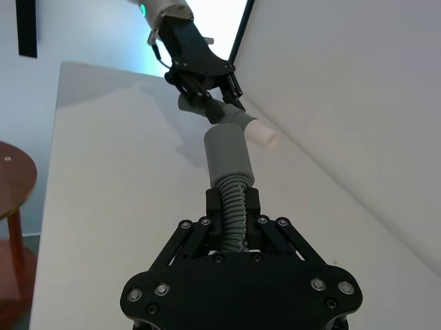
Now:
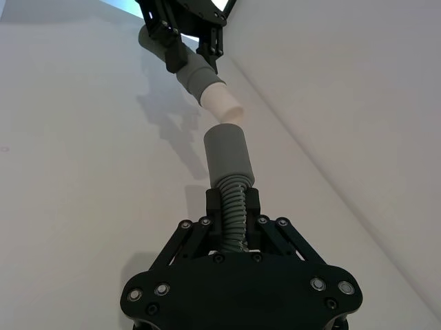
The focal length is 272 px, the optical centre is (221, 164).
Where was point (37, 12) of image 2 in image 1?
[73, 95]
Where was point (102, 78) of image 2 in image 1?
[129, 139]
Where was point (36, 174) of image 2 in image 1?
[88, 228]
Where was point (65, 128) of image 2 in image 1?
[105, 187]
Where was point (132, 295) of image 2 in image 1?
on the gripper
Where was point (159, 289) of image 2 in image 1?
on the gripper
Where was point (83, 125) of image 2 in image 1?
[118, 182]
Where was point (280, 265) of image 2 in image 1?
on the gripper
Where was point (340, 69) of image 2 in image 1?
[336, 91]
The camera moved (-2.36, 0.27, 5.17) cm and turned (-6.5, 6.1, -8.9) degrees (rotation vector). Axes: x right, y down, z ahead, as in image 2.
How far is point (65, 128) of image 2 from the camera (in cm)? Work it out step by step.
Same point in image 1: (105, 187)
Lens distortion: small
With the camera's turn undone = (105, 187) rotated by (6.5, -6.1, 8.9) degrees = (69, 135)
Disparity in y = 135 - 128 = 7 px, too small to triangulate
Estimated depth ~ 29.8 cm
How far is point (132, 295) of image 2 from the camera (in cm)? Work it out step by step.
Same point in image 1: it moves with the camera, so can't triangulate
Estimated depth ~ 10.3 cm
